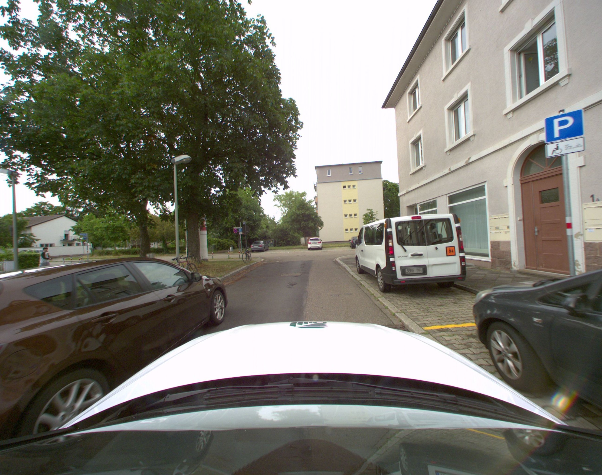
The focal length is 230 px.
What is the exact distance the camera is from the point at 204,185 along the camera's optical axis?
11.0 metres

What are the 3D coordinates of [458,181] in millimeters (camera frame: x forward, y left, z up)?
(8944, -6067, 2164)

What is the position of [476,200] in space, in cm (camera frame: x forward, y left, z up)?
(811, -615, 129)

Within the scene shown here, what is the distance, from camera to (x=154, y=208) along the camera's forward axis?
58.6ft

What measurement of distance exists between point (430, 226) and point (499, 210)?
2603 millimetres

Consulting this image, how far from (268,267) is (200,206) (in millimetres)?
4957

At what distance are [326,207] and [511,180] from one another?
37.5 metres

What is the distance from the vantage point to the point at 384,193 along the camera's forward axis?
50.1m

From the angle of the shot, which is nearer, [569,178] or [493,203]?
[569,178]

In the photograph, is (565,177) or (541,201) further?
(541,201)

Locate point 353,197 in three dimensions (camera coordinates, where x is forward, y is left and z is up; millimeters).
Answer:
(43349, -9295, 7399)

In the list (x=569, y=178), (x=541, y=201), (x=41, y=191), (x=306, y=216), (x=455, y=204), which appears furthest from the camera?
(x=306, y=216)

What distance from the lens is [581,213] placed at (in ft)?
16.3

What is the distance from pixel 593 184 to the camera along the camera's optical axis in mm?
4734

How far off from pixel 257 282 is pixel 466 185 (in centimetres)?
867

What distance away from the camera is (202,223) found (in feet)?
50.6

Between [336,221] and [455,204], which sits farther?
[336,221]

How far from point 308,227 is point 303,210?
2578 mm

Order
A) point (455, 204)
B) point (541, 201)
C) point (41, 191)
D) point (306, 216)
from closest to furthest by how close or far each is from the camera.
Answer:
point (541, 201)
point (455, 204)
point (41, 191)
point (306, 216)

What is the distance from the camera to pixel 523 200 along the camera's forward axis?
21.3 ft

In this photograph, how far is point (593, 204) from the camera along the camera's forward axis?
4759 millimetres

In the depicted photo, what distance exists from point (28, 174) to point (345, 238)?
39090mm

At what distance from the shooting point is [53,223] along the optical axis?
46984 millimetres
